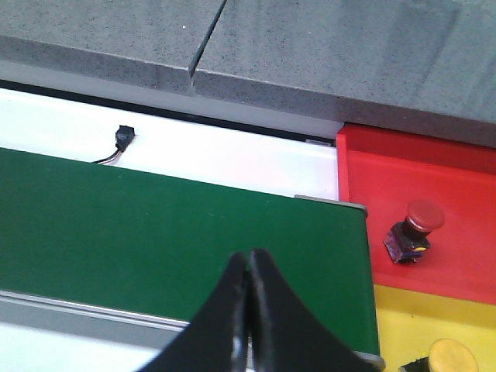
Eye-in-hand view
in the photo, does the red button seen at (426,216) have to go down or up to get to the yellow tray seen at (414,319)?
down
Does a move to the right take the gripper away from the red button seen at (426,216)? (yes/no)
no
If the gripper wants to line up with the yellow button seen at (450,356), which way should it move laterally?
right
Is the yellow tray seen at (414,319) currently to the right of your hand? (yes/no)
yes
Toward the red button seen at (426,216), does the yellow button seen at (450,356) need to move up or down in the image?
up
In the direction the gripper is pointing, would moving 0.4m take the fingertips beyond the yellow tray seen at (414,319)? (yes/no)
yes
